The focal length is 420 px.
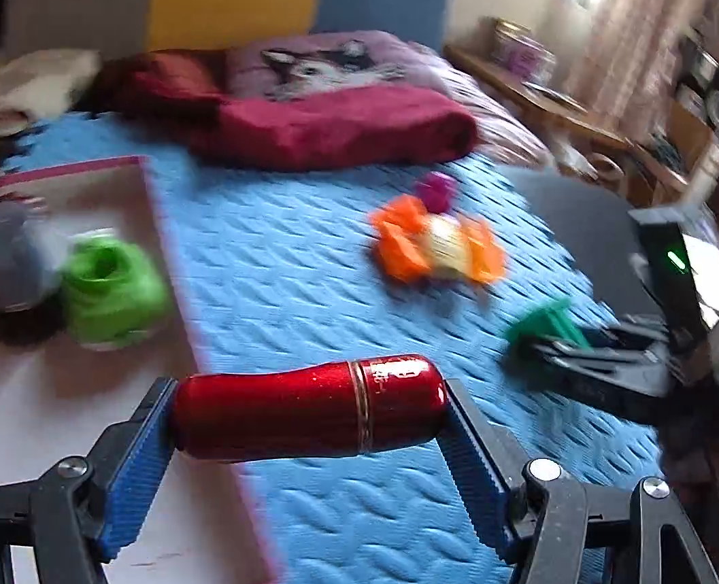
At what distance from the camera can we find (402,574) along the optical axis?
163mm

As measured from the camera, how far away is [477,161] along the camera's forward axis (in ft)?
1.734

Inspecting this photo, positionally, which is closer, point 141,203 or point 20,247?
point 20,247

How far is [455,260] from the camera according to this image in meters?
0.298

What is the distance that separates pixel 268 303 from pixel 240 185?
0.134 metres

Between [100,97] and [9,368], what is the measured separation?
61.6 cm

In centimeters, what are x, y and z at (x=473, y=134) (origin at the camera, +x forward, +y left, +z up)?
(42.9, -13.1, 17.1)

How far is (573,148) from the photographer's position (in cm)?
115.6

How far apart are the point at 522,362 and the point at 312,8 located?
0.895 meters

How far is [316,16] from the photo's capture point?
813 millimetres

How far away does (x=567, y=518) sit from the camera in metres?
0.062

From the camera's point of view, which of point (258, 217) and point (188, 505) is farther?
point (258, 217)

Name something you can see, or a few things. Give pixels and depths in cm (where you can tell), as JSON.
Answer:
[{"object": "pink-rimmed tray", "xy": [167, 232]}, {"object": "blue foam mat", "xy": [378, 259], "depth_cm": 31.6}, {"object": "green ring-shaped toy", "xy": [109, 289]}]

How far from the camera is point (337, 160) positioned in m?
0.386

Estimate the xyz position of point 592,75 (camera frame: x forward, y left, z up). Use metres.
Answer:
(1.367, -0.998, 0.863)

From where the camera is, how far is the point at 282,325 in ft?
0.811

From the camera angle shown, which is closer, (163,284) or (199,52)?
(163,284)

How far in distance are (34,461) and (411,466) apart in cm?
18.9
